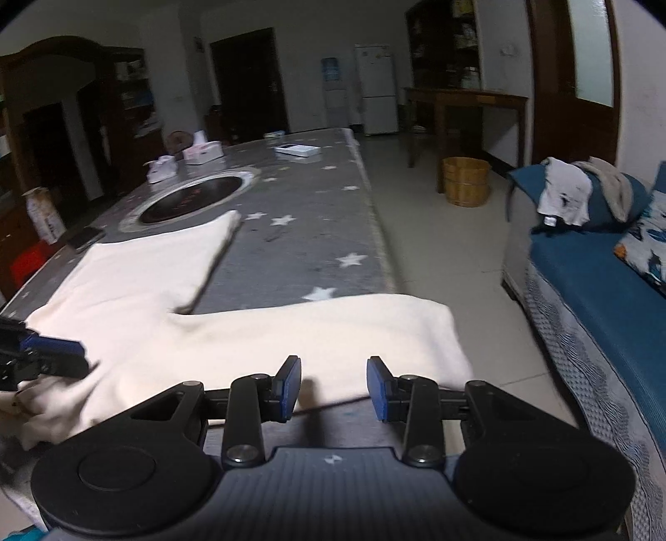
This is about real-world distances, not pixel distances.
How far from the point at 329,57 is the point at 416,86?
4.703 feet

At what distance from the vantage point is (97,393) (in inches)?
6.43

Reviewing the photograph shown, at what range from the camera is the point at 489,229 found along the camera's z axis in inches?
64.99

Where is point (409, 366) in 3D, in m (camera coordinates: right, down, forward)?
(0.047, 0.048, 0.181)

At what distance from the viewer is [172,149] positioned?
3.644 m

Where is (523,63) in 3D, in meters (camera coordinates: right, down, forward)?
(1.421, -1.679, 1.510)

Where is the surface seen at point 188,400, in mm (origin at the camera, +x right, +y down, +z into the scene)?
(-39, 31, 74)

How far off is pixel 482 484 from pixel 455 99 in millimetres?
2276

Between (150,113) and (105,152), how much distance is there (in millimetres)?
826

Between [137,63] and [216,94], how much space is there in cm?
152.4

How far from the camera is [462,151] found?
2910 millimetres

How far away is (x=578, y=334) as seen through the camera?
0.629 metres

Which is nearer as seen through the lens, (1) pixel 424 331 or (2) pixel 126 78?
(1) pixel 424 331

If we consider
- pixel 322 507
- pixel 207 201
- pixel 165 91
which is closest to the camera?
pixel 322 507

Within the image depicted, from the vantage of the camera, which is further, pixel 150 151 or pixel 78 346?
pixel 150 151

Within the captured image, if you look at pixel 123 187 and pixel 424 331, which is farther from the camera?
pixel 123 187

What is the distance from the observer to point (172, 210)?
531 millimetres

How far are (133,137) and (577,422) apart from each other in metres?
4.692

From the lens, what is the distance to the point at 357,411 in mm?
164

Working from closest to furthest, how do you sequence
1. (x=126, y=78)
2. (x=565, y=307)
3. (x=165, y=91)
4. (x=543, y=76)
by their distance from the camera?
(x=565, y=307) → (x=543, y=76) → (x=126, y=78) → (x=165, y=91)

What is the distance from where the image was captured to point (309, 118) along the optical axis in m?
4.419

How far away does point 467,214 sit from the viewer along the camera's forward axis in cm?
182.6

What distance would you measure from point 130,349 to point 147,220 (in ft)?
1.313
